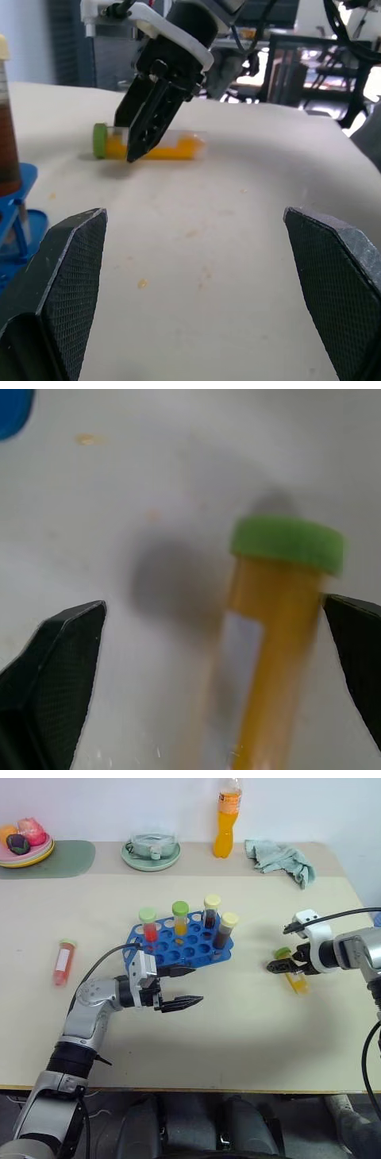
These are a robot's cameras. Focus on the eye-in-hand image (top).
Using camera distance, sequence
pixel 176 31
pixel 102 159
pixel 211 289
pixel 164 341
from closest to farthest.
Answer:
pixel 164 341
pixel 211 289
pixel 176 31
pixel 102 159

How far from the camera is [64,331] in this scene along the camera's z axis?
6.3 cm

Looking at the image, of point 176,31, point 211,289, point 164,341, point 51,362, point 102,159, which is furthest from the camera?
point 102,159

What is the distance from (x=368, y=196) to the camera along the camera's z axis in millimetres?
294

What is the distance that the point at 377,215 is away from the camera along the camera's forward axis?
0.266 m

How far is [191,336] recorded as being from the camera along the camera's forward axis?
150 millimetres

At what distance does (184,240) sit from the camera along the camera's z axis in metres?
0.214

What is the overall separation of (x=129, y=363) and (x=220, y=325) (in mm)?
48

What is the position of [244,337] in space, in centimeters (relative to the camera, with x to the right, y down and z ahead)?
(2.6, 7.1, 15.2)

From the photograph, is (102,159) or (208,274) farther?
(102,159)

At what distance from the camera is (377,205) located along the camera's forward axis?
28.2 cm

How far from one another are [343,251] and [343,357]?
24 millimetres

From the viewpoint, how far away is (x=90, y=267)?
0.276ft

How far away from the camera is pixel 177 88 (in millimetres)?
266

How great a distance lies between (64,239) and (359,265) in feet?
0.215

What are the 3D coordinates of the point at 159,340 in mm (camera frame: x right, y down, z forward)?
(-14, 71, 146)

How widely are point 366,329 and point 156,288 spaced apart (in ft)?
0.412

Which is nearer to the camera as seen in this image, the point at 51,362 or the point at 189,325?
the point at 51,362

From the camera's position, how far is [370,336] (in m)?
0.064

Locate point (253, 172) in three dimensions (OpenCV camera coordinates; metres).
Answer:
(0.062, -0.018, 0.316)

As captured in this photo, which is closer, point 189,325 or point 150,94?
point 189,325

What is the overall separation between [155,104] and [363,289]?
22.4 centimetres

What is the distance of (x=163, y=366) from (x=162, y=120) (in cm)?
19.2
